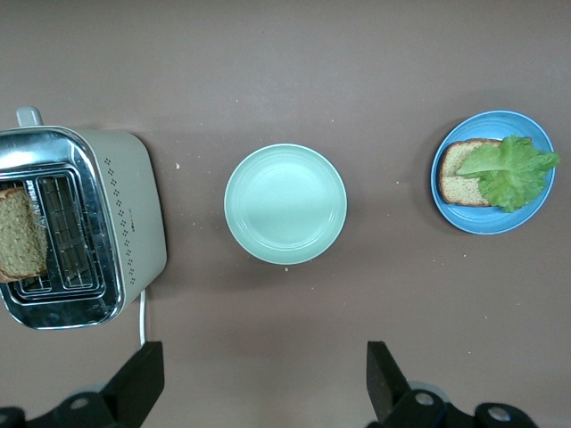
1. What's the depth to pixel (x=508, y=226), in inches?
About 22.5 inches.
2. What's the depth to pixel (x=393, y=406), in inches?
About 4.4 inches.
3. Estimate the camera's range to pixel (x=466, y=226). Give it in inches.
About 22.6 inches.
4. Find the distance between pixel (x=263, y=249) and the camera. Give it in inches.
About 23.2 inches.
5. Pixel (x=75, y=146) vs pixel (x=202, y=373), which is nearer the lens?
Pixel (x=75, y=146).
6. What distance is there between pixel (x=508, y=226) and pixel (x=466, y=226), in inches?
About 2.7 inches.
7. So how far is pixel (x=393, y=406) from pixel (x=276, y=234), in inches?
About 19.0 inches.
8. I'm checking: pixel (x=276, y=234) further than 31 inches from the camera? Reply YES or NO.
NO.
